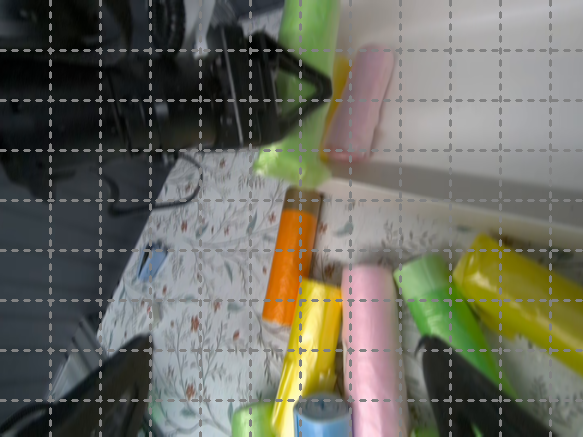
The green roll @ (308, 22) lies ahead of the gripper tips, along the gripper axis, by eighteen centimetres.
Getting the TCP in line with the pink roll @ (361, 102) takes eight centimetres to the right and four centimetres up.
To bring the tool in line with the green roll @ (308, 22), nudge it right.
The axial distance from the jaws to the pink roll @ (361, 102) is twenty-seven centimetres.
